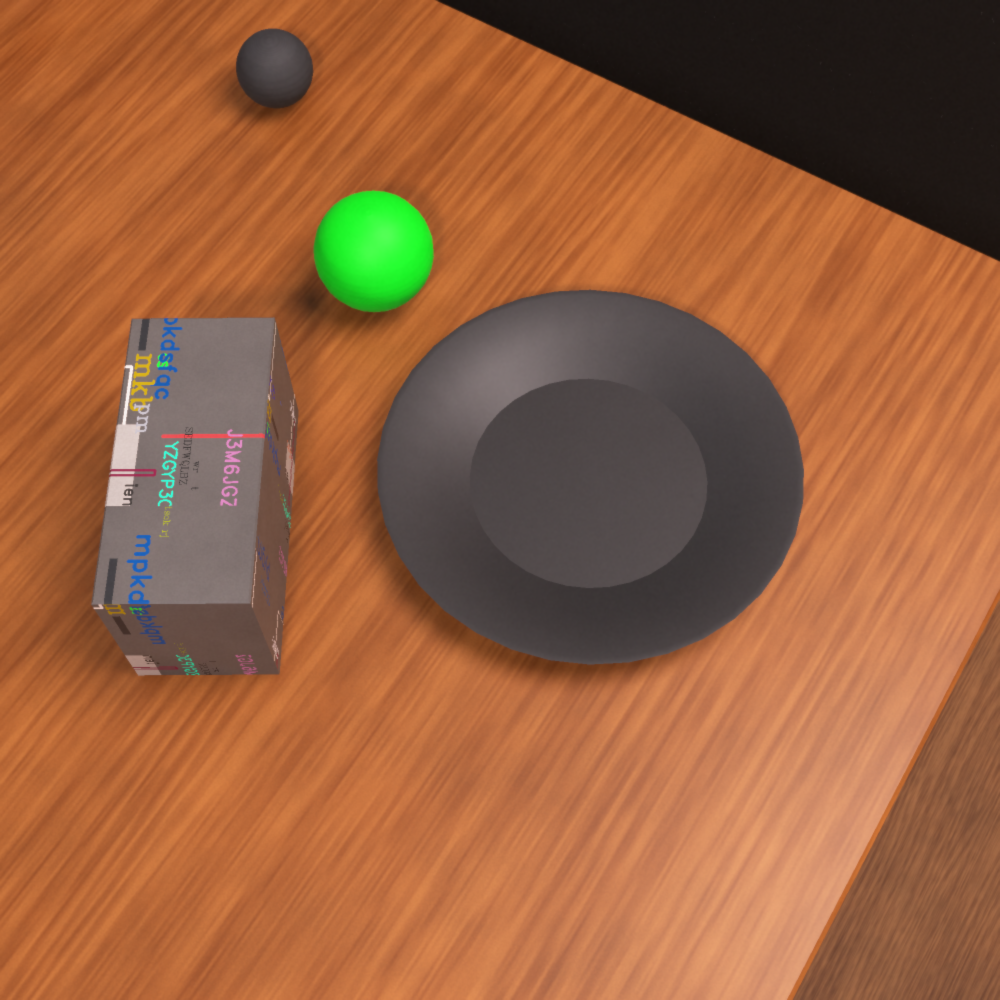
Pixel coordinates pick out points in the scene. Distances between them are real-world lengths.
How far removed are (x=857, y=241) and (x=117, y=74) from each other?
0.402 m

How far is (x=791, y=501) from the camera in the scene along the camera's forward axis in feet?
2.032

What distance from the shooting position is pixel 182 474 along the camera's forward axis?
55.9 centimetres

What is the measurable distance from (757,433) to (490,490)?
0.124 meters

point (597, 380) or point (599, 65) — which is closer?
point (597, 380)

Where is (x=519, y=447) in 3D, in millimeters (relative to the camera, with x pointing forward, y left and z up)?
(648, -9, 24)

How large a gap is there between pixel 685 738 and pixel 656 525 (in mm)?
97

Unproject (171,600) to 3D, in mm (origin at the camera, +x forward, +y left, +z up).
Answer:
(534, 124, -38)

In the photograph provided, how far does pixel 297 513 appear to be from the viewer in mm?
638

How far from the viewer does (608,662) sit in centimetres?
58.4

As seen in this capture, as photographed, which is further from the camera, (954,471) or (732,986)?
(954,471)

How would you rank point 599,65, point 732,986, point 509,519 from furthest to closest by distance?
point 599,65 → point 509,519 → point 732,986

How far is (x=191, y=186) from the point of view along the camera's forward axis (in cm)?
72.5

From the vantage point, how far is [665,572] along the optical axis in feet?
2.025

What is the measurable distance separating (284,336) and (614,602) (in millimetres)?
210

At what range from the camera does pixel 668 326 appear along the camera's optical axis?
66.4 centimetres

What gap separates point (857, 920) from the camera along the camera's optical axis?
116.9 cm
